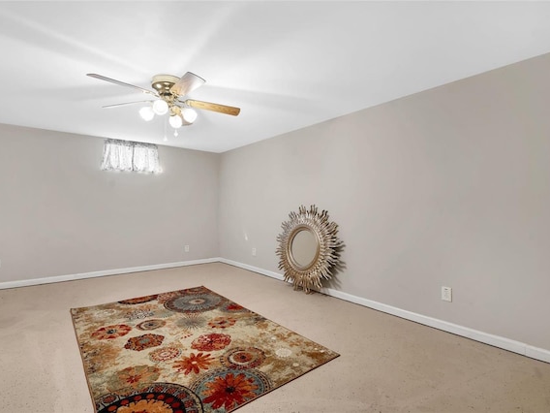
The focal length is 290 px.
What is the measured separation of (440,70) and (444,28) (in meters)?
0.63

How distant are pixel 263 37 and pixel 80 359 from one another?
8.77 feet

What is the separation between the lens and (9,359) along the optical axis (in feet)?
6.96

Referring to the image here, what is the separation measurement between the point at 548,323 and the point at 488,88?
1898mm

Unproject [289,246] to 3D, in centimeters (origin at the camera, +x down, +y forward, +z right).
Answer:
(58, 418, 20)

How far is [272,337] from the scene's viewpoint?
250 centimetres

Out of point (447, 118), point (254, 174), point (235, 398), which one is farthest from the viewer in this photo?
point (254, 174)

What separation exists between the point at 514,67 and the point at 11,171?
5.88 meters

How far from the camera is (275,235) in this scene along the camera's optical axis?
15.3 ft

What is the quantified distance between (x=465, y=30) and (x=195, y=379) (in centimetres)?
291

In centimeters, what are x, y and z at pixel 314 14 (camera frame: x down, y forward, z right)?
(-117, 175, 24)

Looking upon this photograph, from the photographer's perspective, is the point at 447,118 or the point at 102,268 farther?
the point at 102,268

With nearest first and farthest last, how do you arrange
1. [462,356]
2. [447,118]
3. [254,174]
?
[462,356]
[447,118]
[254,174]

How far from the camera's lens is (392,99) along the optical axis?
3.09 m

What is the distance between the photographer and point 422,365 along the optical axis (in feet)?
6.76

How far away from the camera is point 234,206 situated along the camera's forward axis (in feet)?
18.3

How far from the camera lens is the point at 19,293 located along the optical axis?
374 cm

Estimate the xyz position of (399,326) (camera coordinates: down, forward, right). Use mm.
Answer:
(1149, 2770, 1195)

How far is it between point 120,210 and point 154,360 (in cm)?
344

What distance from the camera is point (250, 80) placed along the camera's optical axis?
265 centimetres

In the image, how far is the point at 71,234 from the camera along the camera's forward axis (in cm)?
444

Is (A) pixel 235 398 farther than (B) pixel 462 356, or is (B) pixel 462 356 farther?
(B) pixel 462 356
